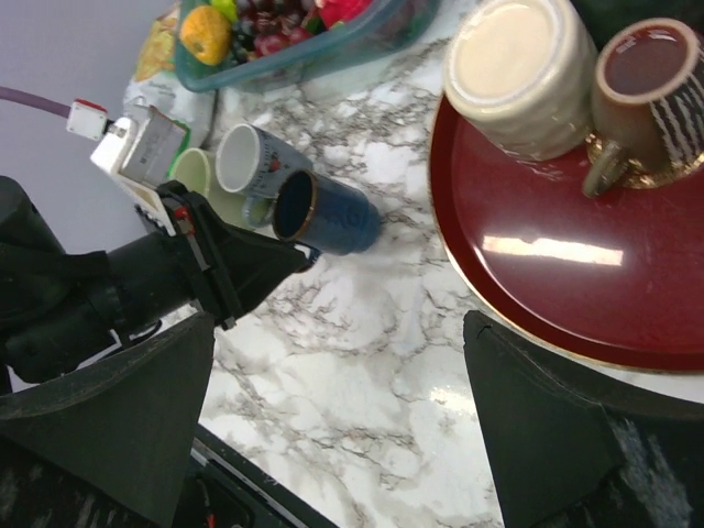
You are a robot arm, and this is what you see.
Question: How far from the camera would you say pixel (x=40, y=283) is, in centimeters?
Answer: 22.7 cm

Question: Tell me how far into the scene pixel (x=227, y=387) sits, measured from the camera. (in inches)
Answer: 21.7 in

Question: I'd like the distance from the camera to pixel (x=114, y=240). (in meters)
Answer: 0.696 m

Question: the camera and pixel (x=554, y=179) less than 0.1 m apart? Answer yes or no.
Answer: no

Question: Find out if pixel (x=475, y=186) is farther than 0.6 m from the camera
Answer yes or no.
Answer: no

